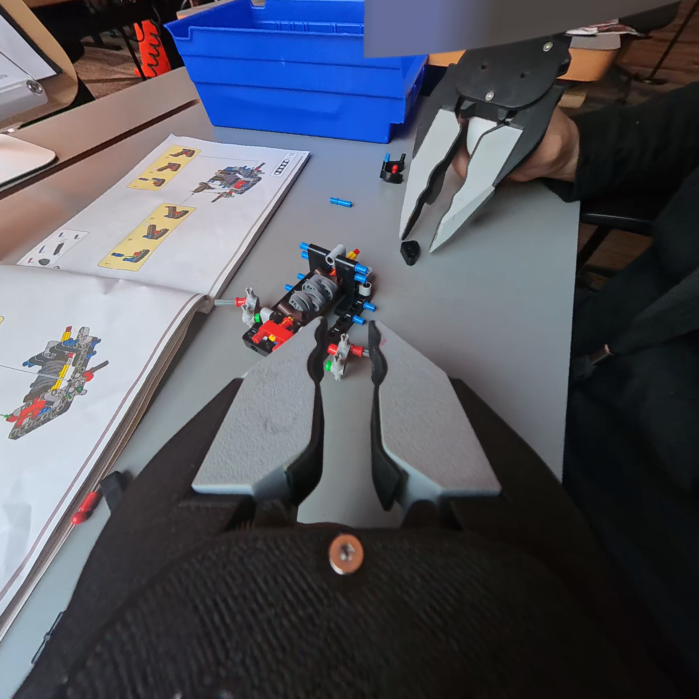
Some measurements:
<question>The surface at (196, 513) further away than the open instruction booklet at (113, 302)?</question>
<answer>no</answer>
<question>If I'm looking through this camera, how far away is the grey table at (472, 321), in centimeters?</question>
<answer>around 22.1 centimeters</answer>
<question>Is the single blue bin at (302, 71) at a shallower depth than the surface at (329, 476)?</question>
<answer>no</answer>
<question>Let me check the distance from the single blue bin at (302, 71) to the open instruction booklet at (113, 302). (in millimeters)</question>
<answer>around 341 millimeters</answer>
